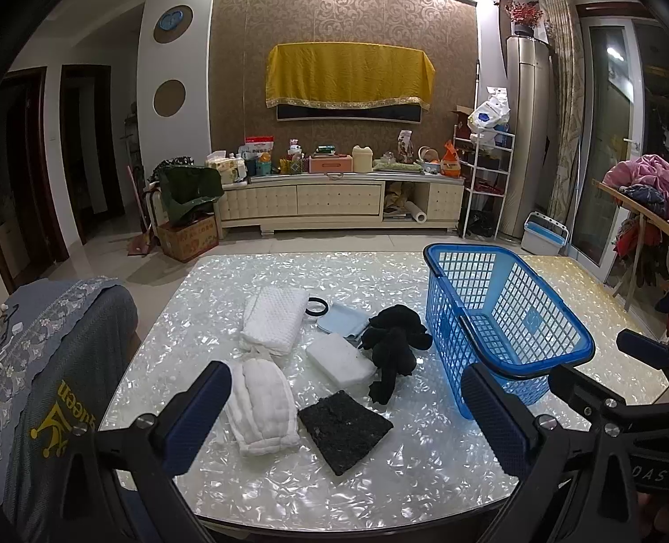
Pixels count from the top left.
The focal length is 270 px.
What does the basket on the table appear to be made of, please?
It appears to be made of plastic.
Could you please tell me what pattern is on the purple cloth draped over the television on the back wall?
The cloth is yellow, not purple, and mostly plain.
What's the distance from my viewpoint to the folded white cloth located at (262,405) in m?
0.278
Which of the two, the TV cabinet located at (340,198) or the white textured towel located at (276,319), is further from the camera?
TV cabinet
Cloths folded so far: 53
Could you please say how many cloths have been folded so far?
53 cloths
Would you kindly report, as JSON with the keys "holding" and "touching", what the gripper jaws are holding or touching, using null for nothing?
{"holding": null, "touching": null}
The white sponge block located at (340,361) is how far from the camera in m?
0.349
